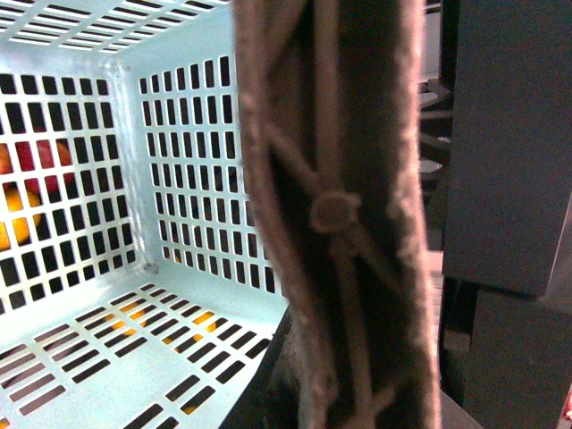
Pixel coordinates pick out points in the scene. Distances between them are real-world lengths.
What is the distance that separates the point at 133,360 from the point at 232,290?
0.094 metres

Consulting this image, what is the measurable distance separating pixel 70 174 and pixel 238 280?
163mm

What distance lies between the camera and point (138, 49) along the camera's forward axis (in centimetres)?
27.7

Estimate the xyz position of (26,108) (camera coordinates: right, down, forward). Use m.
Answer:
(-0.187, -0.080, 0.255)

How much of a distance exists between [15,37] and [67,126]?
6.6 centimetres

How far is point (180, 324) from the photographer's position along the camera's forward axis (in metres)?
0.283

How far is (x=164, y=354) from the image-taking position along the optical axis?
0.255 m

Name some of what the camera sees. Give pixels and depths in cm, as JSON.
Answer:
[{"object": "visible basket floor", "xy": [107, 340], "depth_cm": 26.7}]

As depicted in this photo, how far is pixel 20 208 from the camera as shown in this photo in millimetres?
264

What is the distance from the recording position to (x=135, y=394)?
0.737 ft

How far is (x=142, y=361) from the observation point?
0.249m

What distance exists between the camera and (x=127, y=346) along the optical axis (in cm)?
26.2

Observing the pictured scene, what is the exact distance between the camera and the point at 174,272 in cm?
33.3

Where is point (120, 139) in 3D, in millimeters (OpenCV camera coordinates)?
(-146, -70, 313)

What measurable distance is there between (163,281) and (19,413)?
139 millimetres
